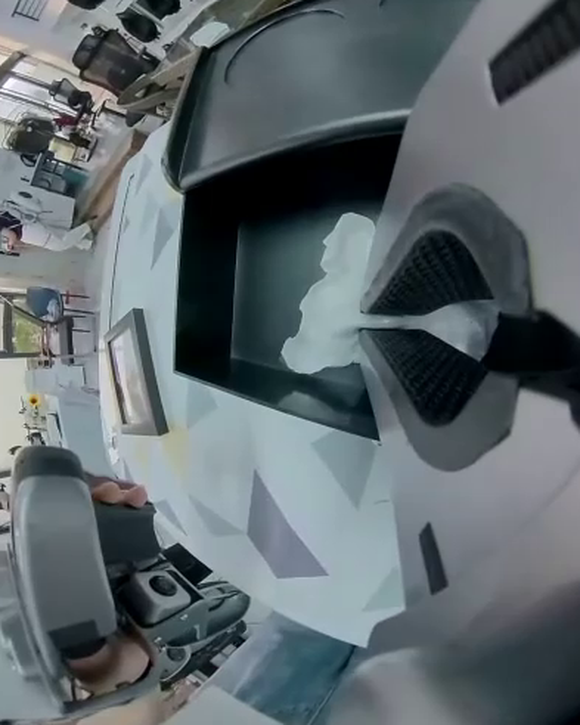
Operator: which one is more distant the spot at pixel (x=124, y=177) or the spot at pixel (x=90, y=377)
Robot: spot at pixel (x=90, y=377)
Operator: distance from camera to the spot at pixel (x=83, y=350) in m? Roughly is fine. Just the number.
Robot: 2.26
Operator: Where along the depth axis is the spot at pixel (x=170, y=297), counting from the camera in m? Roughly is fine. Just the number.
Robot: 0.21
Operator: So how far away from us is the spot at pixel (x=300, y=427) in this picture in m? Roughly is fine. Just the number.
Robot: 0.16
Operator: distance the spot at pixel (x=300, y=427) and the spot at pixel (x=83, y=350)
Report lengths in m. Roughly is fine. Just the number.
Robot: 3.47
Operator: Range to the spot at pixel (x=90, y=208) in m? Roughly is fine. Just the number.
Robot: 1.72
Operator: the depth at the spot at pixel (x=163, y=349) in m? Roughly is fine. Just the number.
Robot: 0.22
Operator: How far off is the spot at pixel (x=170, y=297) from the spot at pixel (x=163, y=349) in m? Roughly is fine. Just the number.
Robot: 0.06
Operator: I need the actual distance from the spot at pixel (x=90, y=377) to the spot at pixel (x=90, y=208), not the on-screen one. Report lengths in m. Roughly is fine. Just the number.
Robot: 2.26
